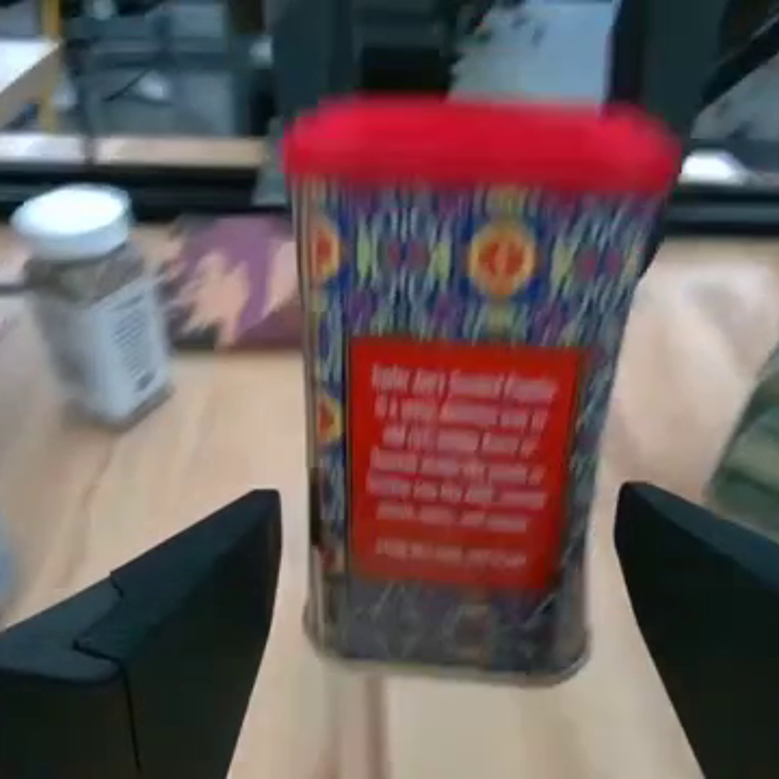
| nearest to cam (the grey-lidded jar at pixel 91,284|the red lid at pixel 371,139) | the red lid |
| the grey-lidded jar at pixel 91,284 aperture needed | 5.3 cm |
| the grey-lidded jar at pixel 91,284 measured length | 11.2 cm |
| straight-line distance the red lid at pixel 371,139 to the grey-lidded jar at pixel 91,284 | 25.8 cm |
